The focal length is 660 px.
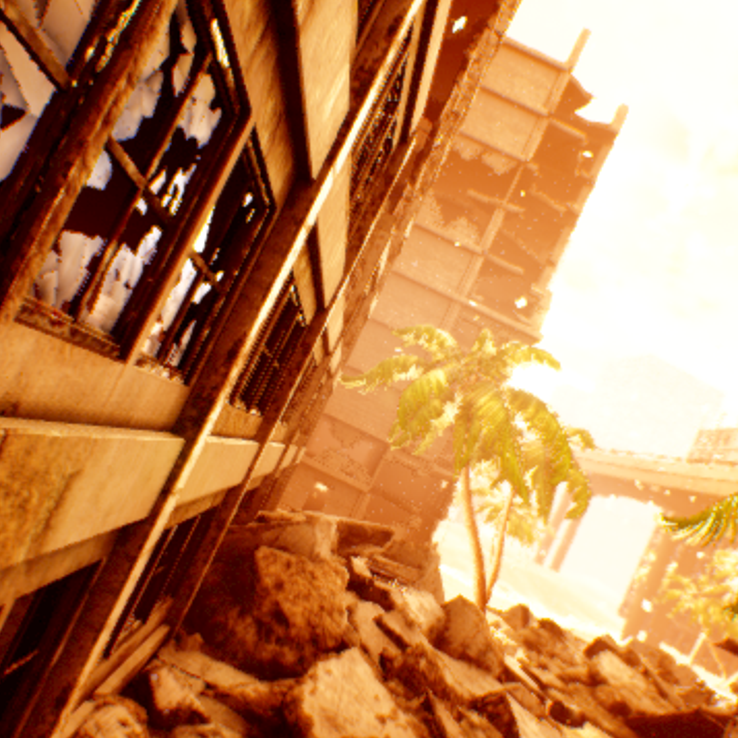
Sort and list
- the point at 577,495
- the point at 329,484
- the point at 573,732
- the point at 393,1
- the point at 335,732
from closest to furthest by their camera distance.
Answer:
the point at 393,1 < the point at 335,732 < the point at 573,732 < the point at 577,495 < the point at 329,484

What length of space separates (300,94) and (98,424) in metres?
2.32

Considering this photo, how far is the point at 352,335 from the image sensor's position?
2057cm

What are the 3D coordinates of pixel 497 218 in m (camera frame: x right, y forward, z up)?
(7.51, 40.28, 8.79)

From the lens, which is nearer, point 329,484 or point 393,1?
point 393,1

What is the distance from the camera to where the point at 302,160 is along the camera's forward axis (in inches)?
202

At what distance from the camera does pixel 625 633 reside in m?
72.6

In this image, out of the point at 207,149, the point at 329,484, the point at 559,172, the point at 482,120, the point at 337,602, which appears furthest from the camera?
the point at 559,172

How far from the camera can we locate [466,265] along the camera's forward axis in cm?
4015

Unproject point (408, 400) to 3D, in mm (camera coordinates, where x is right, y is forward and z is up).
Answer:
(1261, 22163, -1119)

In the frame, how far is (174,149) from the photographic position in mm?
7187

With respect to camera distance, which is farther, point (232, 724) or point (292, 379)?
point (292, 379)

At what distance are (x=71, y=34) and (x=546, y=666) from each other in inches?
832

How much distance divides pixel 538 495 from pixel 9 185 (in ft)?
92.1

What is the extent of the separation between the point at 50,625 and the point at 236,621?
6356 millimetres

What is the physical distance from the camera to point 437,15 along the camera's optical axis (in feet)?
25.8

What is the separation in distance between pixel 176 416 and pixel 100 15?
10.8 ft

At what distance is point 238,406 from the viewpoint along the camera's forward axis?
25.9 ft

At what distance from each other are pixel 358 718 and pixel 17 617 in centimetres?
451

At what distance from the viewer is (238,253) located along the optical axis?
16.8 ft

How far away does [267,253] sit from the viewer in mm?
5418

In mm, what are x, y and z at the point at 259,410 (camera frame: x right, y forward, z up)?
(-1680, 9929, -660)
